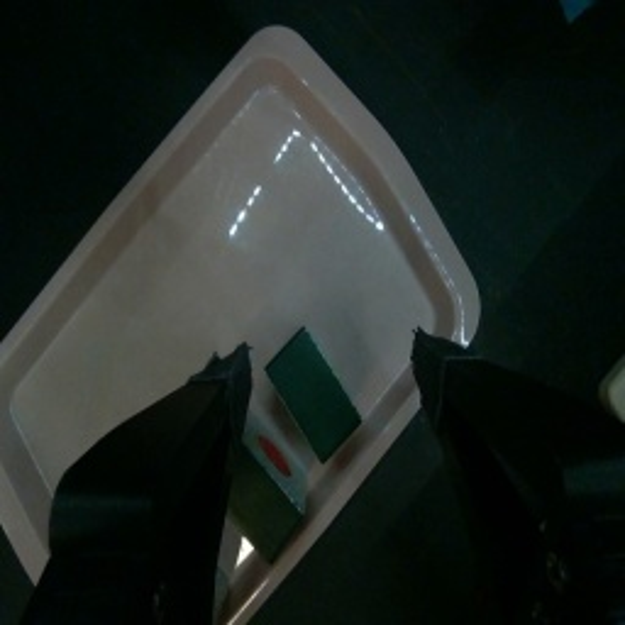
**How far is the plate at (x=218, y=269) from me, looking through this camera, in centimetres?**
Approximately 21.6 cm.

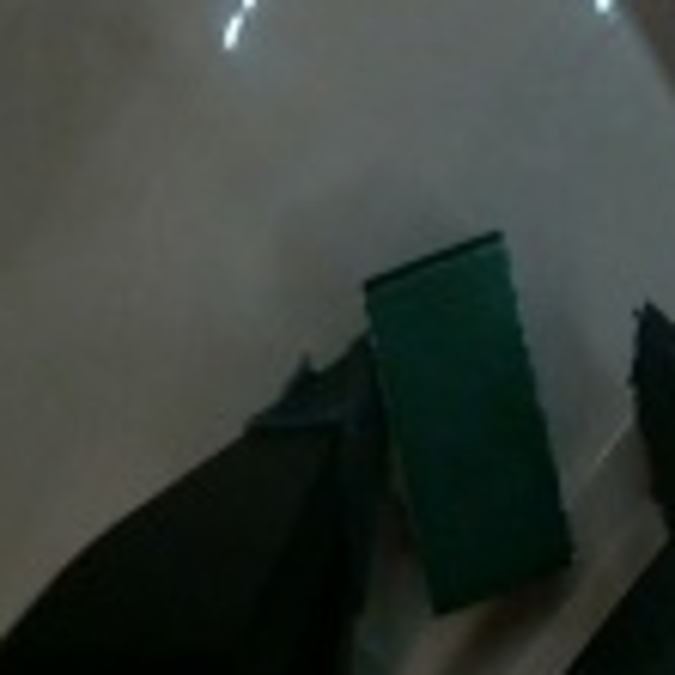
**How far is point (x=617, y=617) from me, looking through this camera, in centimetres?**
Approximately 18.1 cm.

